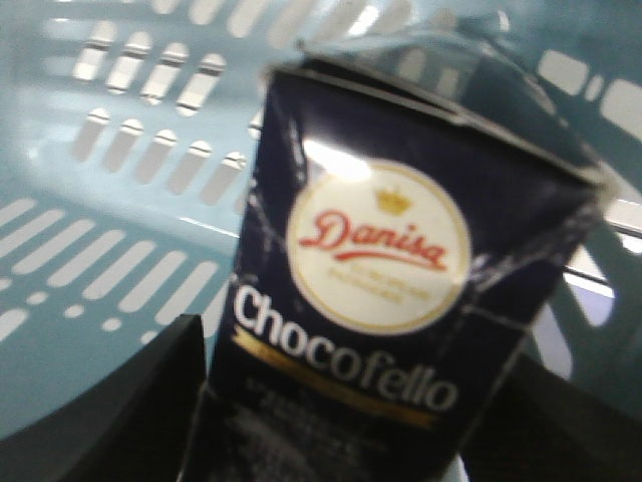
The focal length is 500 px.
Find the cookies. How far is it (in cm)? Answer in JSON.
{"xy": [370, 301], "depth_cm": 7.4}
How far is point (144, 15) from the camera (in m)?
0.219
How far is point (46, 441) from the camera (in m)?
0.067
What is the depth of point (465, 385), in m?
0.080
